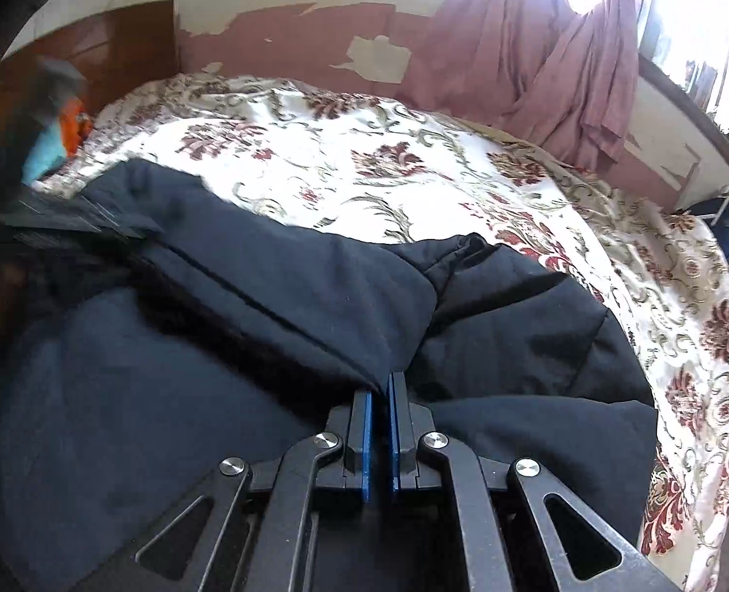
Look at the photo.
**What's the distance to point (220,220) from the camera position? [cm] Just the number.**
14.8

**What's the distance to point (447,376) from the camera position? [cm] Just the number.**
14.8

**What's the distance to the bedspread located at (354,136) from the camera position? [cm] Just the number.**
56.2

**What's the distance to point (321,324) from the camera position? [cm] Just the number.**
12.1

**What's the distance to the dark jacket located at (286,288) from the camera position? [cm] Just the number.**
12.9

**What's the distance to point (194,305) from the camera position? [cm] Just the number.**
12.2

